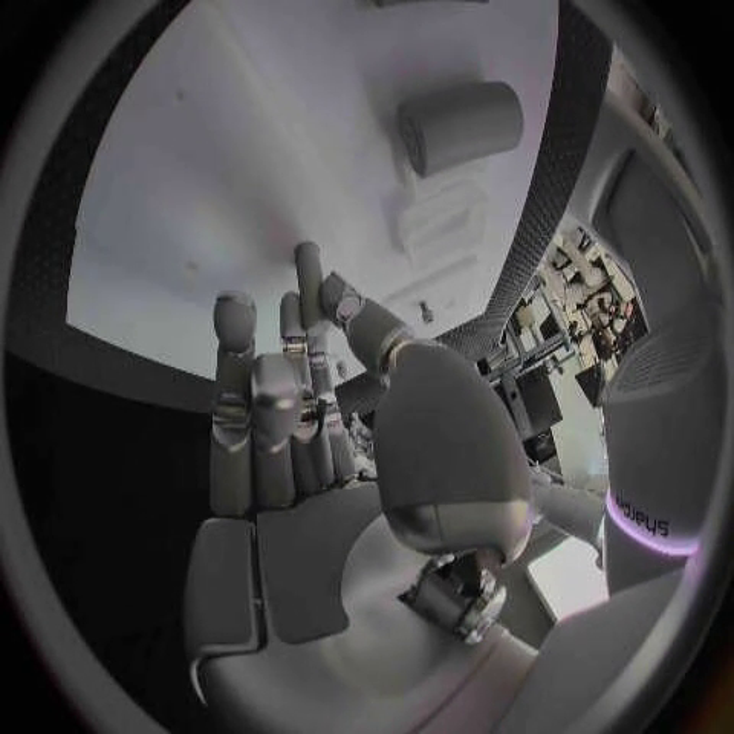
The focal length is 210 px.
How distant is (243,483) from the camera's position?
0.067 meters

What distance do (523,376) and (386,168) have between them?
4.228 ft

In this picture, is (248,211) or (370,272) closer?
(248,211)

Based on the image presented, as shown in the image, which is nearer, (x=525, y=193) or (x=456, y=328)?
(x=525, y=193)

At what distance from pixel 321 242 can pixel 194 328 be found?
0.128 m

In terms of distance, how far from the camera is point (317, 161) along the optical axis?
0.081 m

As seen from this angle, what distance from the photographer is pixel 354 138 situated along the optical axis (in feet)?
0.259

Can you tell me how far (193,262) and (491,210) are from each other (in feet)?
0.726

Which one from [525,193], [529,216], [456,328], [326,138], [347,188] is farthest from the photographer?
[456,328]

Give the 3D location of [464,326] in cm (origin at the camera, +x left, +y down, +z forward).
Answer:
(-18.9, -5.9, 35.1)

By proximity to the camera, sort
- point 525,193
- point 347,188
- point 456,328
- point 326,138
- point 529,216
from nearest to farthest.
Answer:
point 326,138 → point 347,188 → point 525,193 → point 529,216 → point 456,328

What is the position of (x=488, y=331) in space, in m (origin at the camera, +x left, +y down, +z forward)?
(-0.295, -0.065, 0.424)

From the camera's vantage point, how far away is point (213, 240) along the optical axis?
0.087 m

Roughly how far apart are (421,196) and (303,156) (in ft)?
0.262

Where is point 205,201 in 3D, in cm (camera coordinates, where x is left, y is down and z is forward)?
(7.5, -6.4, 7.0)

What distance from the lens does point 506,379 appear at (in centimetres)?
98.6

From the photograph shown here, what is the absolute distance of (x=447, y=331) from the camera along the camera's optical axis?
0.343 meters

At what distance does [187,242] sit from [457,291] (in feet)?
0.863

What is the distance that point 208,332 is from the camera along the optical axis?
15.6 cm

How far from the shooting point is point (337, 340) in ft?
0.793

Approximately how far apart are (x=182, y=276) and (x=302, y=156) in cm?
9.1

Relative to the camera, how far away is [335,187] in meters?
0.097

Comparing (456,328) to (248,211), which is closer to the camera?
(248,211)
